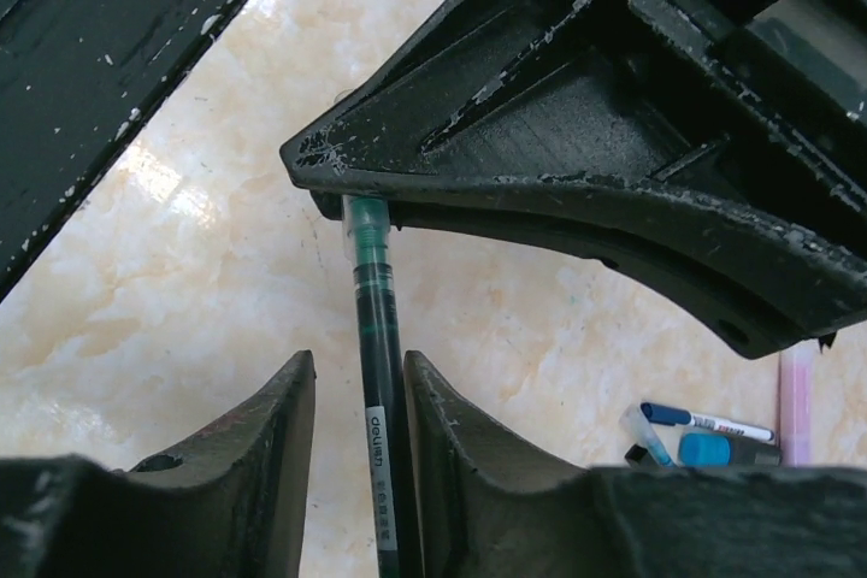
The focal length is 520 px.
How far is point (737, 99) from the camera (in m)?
0.09
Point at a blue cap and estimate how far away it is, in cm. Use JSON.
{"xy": [703, 450], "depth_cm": 37.1}
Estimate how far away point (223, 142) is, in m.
0.26
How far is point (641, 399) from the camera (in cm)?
36.6
